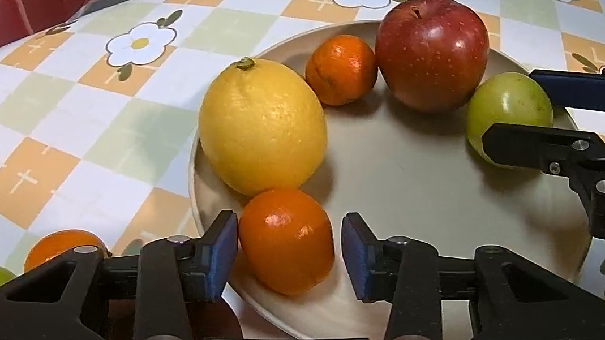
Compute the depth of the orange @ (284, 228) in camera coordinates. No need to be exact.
about 15 cm
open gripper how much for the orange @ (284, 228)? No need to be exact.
about 3 cm
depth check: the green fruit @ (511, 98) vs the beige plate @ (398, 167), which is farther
the beige plate
